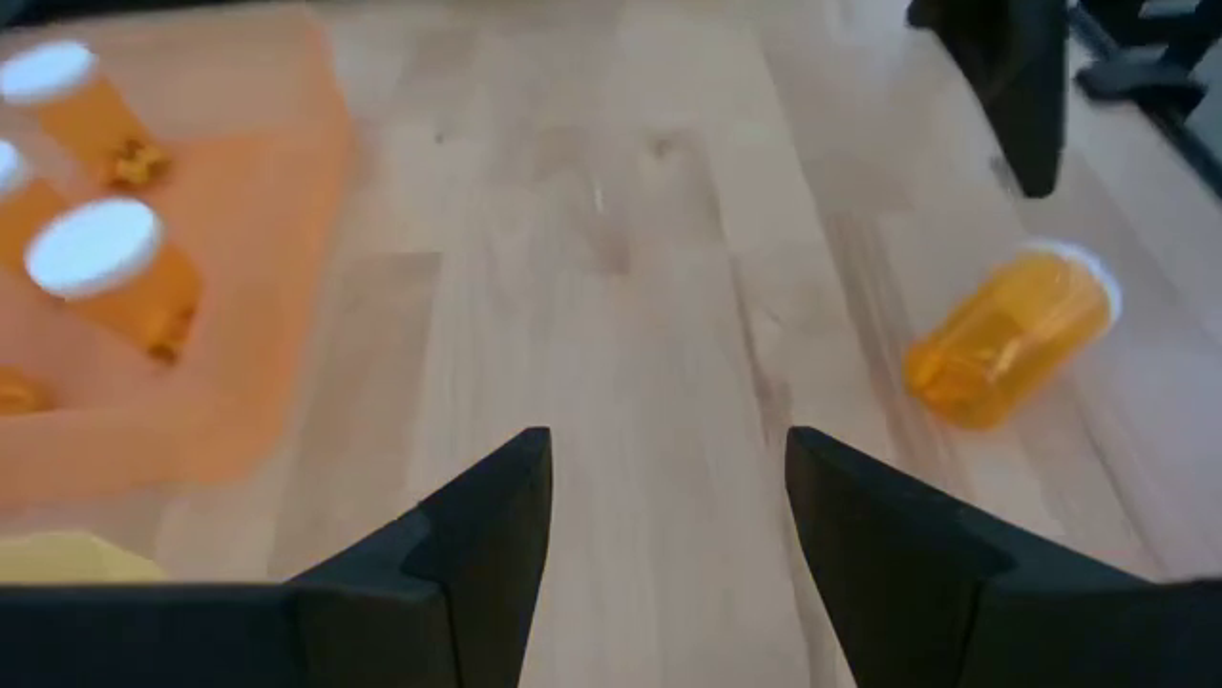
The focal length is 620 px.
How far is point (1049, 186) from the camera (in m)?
0.179
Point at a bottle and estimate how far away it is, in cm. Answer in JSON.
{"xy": [1045, 304], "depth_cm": 21.9}
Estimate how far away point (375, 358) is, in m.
0.274
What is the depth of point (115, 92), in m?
0.322
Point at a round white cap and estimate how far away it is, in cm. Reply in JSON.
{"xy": [96, 247], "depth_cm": 22.9}
